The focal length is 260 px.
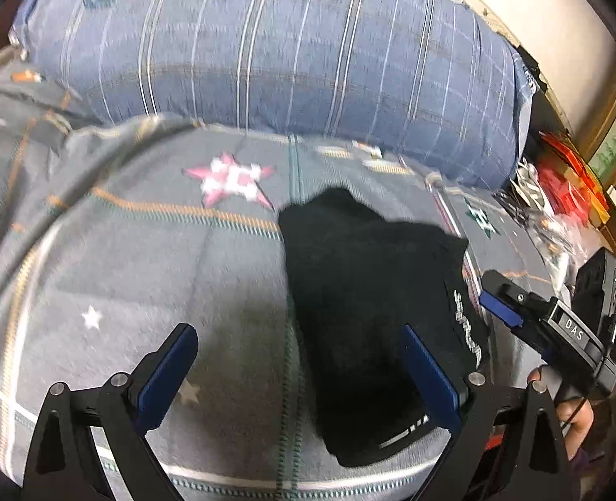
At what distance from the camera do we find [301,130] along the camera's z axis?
40.2cm

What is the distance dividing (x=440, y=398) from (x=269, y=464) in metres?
0.120

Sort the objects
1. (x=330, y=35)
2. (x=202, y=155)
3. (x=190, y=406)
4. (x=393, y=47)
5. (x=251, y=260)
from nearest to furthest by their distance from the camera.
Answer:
(x=190, y=406) < (x=251, y=260) < (x=202, y=155) < (x=330, y=35) < (x=393, y=47)

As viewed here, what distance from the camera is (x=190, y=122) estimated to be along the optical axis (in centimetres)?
30.8

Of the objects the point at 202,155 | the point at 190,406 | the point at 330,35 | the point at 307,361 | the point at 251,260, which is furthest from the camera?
the point at 330,35

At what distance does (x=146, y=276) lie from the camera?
0.535 feet

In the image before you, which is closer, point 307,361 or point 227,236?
point 307,361

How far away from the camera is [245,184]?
25.4 cm

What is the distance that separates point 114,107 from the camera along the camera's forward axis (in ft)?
0.885

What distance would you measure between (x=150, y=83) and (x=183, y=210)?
10.00 inches

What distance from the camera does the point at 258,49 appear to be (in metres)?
0.288

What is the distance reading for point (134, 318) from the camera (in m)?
0.143

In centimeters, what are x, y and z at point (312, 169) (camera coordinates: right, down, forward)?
(0.7, -10.1, 31.0)

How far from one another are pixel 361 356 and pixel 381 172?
11.92 inches

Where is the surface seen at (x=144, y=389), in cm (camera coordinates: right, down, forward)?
(-5.1, 4.4, 6.0)

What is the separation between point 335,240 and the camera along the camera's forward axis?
0.602 ft

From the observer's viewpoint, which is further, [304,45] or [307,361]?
[304,45]

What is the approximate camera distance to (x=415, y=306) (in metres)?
0.158

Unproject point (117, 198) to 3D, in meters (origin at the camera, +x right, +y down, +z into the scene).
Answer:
(-0.177, -0.049, 0.187)

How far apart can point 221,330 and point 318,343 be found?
66 millimetres

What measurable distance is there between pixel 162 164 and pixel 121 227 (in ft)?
0.312

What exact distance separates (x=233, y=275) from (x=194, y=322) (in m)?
0.048

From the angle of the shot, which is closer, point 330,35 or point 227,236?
point 227,236
